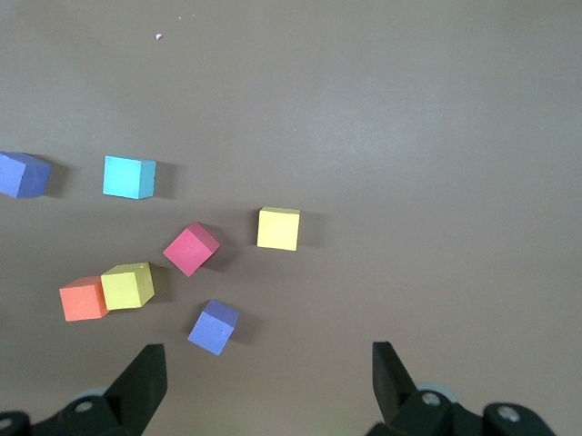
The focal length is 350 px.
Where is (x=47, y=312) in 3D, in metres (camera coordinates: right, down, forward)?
(-0.463, 0.177, 0.657)

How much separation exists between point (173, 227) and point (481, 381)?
63.8 centimetres

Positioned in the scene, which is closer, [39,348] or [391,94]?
[391,94]

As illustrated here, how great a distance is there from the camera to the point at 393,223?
0.613 meters

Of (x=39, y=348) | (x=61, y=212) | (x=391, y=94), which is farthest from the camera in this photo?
(x=39, y=348)

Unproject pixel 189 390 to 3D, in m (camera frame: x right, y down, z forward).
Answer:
(-0.200, 0.330, 0.675)

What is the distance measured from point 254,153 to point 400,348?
1.455 ft

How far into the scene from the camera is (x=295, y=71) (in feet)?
1.894

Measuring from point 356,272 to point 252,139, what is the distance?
0.294 m

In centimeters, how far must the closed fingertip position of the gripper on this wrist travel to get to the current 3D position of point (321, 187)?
46.1

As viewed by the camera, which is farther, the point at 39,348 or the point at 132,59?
the point at 39,348

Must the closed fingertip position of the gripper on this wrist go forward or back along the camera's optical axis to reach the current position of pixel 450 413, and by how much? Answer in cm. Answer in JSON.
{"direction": "back", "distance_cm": 6.6}

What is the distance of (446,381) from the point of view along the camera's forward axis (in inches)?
25.87

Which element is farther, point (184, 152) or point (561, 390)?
point (561, 390)

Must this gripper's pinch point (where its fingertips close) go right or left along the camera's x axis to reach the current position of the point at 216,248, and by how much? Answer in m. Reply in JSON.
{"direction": "left", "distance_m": 0.119}

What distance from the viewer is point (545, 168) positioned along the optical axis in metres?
0.590

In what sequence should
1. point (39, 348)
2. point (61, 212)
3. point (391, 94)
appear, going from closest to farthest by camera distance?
point (391, 94) < point (61, 212) < point (39, 348)

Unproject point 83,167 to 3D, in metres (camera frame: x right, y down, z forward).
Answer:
(-0.369, -0.091, 0.613)

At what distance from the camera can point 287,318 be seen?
25.43 inches

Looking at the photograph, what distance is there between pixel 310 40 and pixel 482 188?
38.1 centimetres

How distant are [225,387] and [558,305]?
2.077ft

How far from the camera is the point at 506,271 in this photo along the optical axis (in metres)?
0.620

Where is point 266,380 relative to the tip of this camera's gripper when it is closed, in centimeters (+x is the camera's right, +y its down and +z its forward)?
(-3.9, 24.7, 50.4)

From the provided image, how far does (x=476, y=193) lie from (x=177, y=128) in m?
0.523

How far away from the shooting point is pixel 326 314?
64.3 centimetres

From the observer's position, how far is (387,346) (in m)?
0.143

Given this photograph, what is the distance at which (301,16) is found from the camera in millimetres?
563
